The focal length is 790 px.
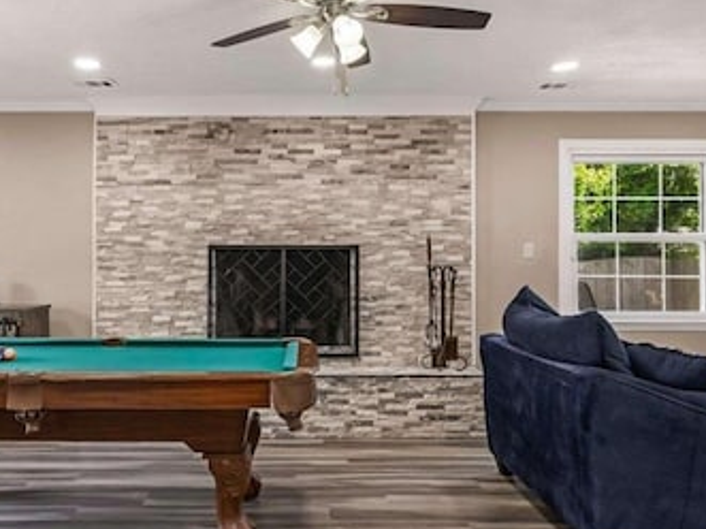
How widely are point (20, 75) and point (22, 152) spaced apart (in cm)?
93

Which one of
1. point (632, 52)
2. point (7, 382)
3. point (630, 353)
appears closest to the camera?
point (7, 382)

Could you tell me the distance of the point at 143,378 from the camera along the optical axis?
104 inches

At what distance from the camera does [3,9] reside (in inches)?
140

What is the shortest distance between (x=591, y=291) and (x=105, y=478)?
3712mm

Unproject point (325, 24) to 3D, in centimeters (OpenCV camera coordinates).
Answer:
(-12, -97, 318)

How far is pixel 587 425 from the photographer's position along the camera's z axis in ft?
9.41

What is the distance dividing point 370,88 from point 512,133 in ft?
3.92

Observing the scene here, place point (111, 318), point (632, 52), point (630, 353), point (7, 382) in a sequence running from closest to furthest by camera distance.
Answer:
point (7, 382) → point (630, 353) → point (632, 52) → point (111, 318)

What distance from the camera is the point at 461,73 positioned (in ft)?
16.3

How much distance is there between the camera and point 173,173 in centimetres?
556

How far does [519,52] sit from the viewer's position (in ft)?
14.7

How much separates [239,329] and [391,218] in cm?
134

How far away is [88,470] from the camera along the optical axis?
13.6 feet

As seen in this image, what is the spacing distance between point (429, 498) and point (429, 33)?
232cm

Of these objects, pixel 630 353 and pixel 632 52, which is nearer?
pixel 630 353

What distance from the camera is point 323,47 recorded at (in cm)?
409

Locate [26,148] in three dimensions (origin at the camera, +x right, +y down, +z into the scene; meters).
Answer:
(-2.39, -0.85, 5.58)

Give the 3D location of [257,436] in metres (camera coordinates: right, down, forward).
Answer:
(-0.45, 0.79, 3.59)

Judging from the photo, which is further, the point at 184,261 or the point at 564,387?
the point at 184,261

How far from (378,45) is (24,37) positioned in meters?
1.88

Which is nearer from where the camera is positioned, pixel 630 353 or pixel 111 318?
pixel 630 353

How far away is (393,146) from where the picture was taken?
5655 millimetres
